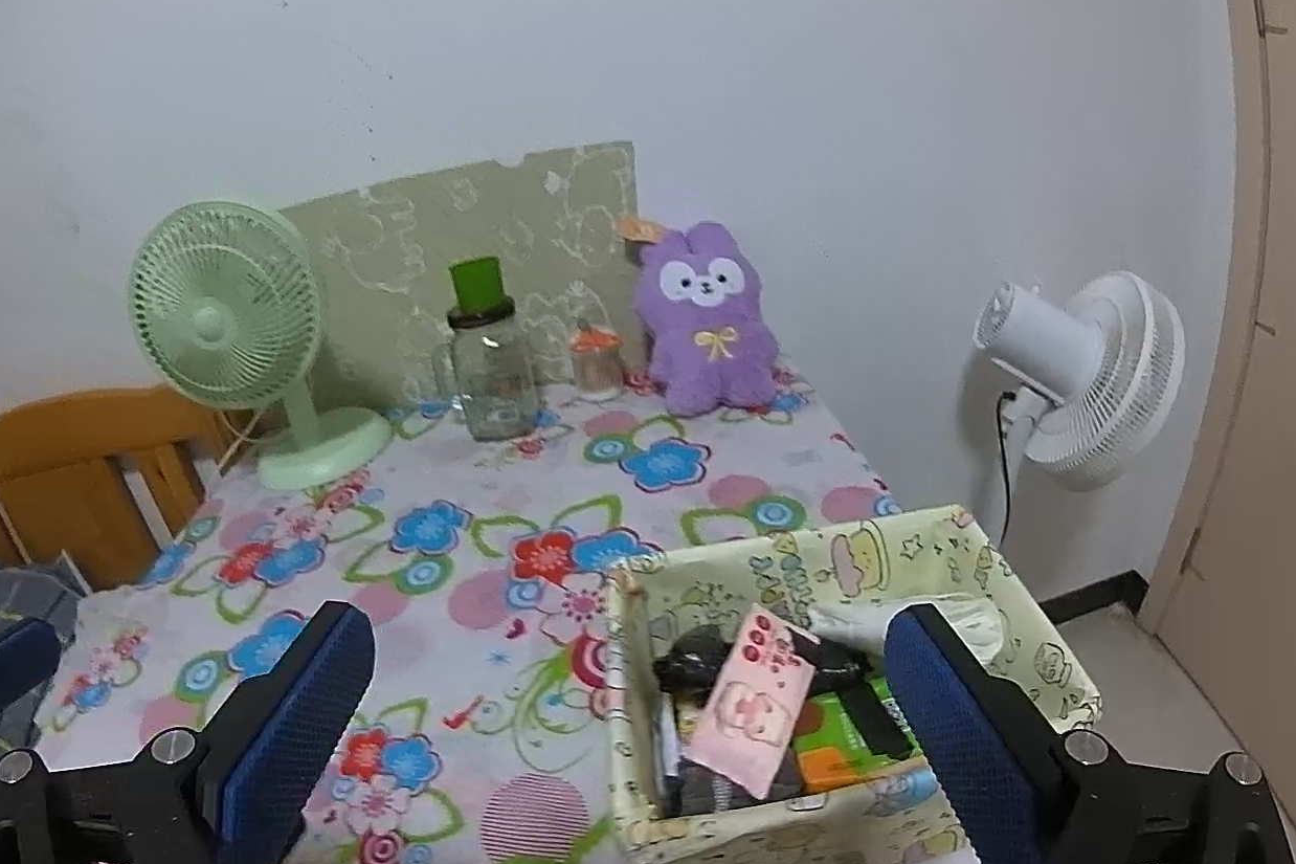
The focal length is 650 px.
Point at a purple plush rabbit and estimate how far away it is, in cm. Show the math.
Position in the image: (712, 325)
Edge pixels: (641, 325), (761, 305)
Size in the image = sqrt((761 - 641)**2 + (325 - 305)**2) = 122 px
Actual size ~ 13.1 cm
Distance from the camera = focal length * actual size / size in the image = 650 * 13.1 / 122 = 69.8 cm
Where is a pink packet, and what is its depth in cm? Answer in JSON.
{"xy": [754, 707], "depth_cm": 25.4}
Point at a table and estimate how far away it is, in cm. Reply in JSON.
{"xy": [476, 550], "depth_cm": 50.6}
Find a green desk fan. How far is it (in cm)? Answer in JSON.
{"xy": [236, 340], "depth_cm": 51.8}
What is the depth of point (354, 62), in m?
0.611
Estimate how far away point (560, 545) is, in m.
0.501
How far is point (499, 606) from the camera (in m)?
0.442
